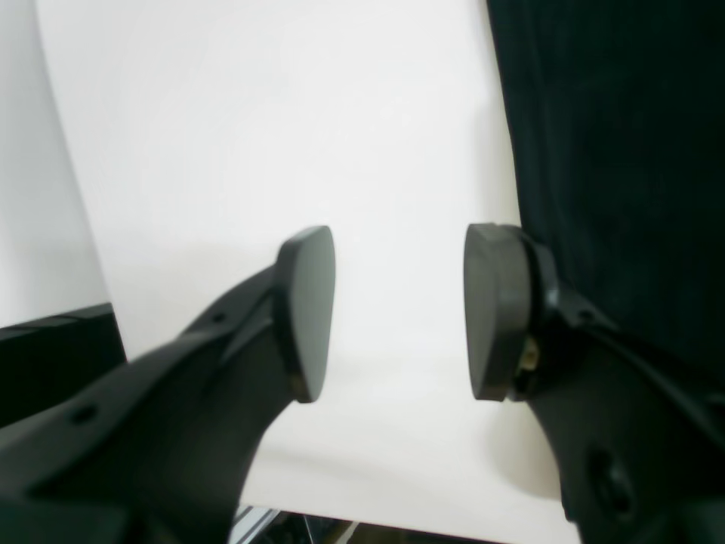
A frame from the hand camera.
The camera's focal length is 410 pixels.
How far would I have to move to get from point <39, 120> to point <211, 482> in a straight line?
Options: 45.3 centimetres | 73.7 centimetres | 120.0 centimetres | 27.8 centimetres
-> 45.3 centimetres
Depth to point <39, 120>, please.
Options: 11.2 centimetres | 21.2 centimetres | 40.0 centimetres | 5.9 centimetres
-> 40.0 centimetres
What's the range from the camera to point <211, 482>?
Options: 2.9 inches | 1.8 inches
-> 2.9 inches
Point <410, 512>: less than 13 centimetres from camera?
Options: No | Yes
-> No
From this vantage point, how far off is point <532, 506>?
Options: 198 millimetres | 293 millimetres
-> 198 millimetres
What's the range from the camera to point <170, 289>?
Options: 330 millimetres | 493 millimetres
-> 330 millimetres
